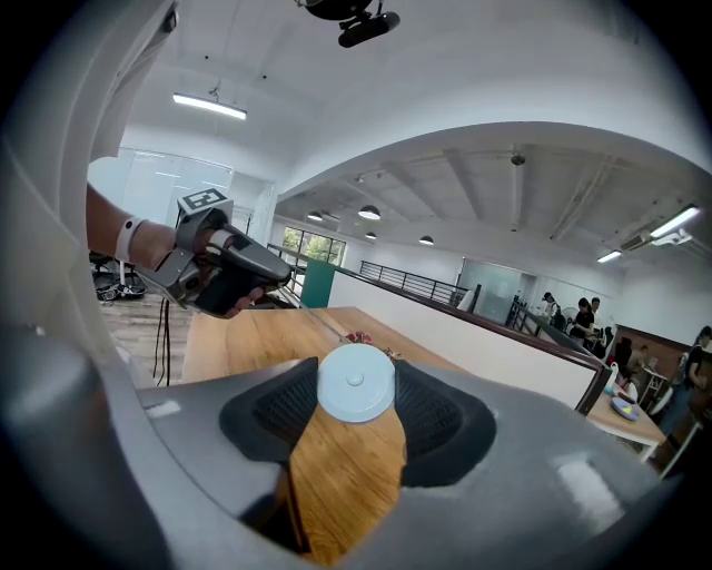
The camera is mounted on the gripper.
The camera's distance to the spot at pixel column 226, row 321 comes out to 0.59 m.
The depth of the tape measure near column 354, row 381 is 0.09 m.
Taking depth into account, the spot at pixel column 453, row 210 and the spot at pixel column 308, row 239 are 5.07 m apart.
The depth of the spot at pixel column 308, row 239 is 6.06 m.
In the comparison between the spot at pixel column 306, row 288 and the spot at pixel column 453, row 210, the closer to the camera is the spot at pixel column 306, row 288.
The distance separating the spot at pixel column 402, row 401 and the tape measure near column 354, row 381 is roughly 0.03 m.
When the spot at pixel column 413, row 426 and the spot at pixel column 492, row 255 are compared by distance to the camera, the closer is the spot at pixel column 413, row 426.
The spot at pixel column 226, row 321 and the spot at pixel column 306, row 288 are 1.26 m apart.
